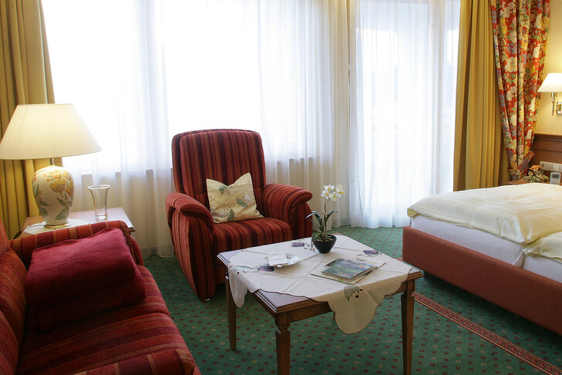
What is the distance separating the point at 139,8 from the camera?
364 cm

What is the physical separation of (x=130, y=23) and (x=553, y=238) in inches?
137

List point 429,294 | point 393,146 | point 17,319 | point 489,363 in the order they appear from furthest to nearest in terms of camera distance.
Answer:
1. point 393,146
2. point 429,294
3. point 489,363
4. point 17,319

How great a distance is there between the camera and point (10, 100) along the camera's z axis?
3.33m

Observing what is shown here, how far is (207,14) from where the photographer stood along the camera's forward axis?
12.6 ft

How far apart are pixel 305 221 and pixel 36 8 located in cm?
250

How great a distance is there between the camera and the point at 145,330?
1814mm

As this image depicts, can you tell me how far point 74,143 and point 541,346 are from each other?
2965 mm

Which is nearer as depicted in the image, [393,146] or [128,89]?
[128,89]

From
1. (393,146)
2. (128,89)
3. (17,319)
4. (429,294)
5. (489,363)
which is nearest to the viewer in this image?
(17,319)

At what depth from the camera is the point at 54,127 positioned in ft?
8.97

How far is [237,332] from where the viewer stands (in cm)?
273

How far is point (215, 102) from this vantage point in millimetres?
4008

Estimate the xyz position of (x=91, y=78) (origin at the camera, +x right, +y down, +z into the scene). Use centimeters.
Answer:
(-149, -88, 361)

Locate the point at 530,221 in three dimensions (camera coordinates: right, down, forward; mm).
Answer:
(1526, 212, 2508)

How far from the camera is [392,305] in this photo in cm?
293

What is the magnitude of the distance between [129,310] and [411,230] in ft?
6.97

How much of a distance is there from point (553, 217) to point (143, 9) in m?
3.47

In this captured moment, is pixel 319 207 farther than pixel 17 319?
Yes

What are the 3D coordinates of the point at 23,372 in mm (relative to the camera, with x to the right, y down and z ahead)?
(-863, 622, 1638)

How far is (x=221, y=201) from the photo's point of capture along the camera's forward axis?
3.49 m

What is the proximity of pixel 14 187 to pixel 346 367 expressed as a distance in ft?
8.77
